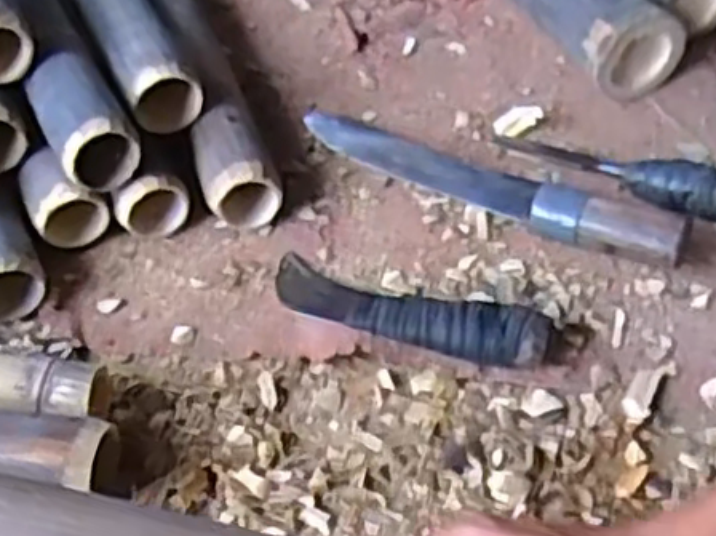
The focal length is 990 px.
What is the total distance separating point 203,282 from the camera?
74.1 cm

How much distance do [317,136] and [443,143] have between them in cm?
10.4

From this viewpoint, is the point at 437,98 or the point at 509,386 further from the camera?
the point at 437,98

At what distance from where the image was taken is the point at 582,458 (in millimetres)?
647

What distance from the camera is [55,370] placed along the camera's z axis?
61.9 centimetres

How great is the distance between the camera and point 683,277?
725 mm

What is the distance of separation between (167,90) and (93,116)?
0.266ft

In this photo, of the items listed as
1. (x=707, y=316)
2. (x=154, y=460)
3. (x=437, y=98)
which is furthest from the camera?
(x=437, y=98)

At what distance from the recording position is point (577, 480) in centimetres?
64.0

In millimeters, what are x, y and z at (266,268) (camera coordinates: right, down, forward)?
(-70, 0, 748)

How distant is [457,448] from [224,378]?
0.545 feet

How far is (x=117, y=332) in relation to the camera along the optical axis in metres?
0.712

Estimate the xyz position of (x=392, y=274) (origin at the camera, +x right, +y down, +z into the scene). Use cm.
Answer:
(2.5, 0.5, 73.9)

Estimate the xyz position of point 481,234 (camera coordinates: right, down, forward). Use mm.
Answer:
(92, -25, 759)

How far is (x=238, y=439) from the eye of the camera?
0.654m

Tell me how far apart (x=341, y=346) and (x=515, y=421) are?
0.412 feet

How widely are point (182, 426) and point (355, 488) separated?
124 mm

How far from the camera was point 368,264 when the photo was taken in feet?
2.454

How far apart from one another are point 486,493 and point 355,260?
8.10 inches

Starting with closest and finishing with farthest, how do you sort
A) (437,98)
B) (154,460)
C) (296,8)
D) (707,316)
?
(154,460)
(707,316)
(437,98)
(296,8)

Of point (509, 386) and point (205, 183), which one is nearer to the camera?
point (509, 386)

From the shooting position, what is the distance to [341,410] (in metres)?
0.675

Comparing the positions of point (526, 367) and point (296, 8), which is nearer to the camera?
point (526, 367)
